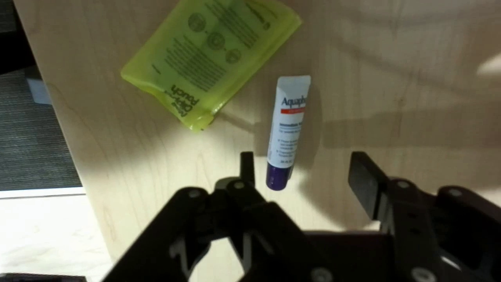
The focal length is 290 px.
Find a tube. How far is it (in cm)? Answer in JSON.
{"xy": [292, 85], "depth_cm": 17.9}
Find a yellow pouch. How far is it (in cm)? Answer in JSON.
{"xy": [218, 36], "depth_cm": 16.0}
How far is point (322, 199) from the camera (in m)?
0.237
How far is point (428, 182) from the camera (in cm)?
23.3
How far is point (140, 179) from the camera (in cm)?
21.9
